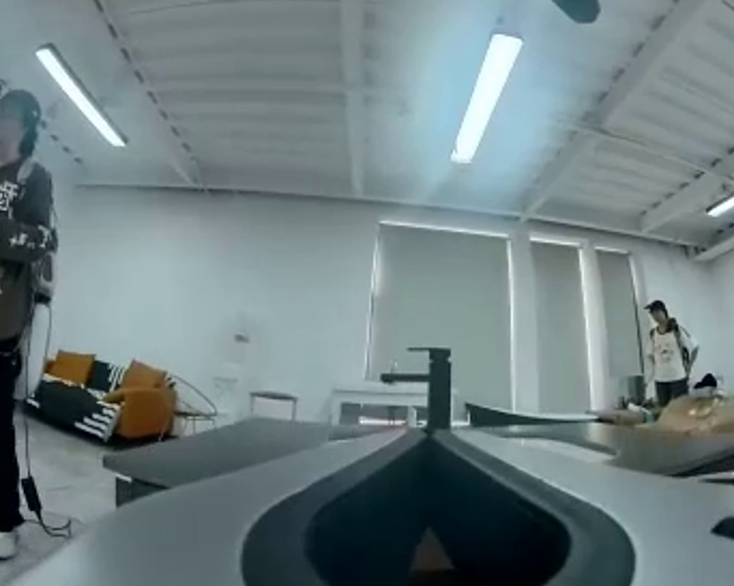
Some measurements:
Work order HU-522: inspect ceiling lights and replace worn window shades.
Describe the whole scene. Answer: This is a wide-angle view of a large white room with long ceiling lights and tall windows covered by shades. A dark sink with a black faucet is in the foreground, with counters or tables around it. One person stands at the left edge, another stands at the right in the background, and an orange sofa sits against the left side of the room.
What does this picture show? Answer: A bright white room seen from a countertop with a sink and black faucet, with two people standing on opposite sides and an orange sofa at the left.
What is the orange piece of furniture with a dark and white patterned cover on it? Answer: A sofa.
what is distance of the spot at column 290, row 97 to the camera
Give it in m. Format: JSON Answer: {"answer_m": 2.34}
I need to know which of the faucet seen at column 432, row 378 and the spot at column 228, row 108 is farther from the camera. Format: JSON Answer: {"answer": "spot at column 228, row 108"}
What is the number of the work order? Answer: The work order number is HU-522.
